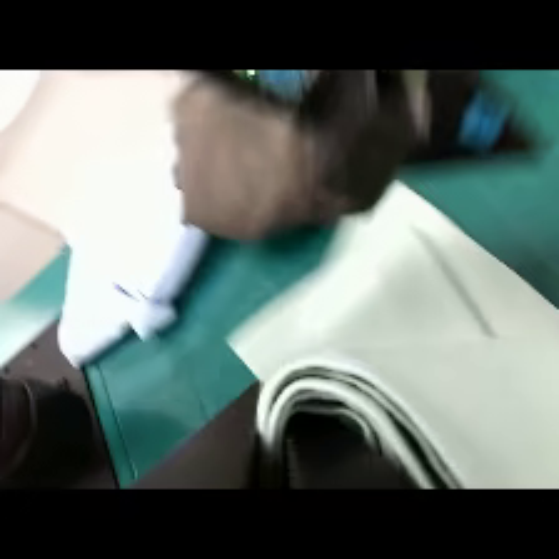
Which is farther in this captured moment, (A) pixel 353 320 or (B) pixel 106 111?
(B) pixel 106 111

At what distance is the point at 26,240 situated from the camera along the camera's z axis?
717 millimetres

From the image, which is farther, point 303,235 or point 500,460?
point 303,235

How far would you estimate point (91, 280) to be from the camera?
58.5 cm

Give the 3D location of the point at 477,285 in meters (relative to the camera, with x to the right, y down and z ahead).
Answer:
(0.159, -0.017, 0.387)

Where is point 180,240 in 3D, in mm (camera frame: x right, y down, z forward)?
(-56, -63, 517)

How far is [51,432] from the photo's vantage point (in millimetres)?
508

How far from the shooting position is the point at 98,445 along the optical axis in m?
0.541

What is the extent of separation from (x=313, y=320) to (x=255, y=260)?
8.6 cm

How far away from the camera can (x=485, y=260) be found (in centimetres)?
38.9

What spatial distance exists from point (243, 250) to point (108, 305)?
147mm

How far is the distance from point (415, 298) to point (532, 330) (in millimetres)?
79

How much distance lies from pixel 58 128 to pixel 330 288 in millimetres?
483

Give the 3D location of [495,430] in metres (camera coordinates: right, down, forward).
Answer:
(0.155, 0.074, 0.353)

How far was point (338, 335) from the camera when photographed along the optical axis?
433mm

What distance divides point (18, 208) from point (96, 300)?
0.856 ft

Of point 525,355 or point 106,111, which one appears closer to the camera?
point 525,355

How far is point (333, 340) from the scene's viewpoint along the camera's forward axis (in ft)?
1.426

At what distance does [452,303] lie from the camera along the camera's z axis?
0.393 metres

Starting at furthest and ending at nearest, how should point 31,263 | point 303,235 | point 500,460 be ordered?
point 31,263, point 303,235, point 500,460

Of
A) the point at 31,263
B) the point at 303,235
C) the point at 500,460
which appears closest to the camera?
the point at 500,460

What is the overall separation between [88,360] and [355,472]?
512 millimetres

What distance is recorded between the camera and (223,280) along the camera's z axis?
0.518 metres
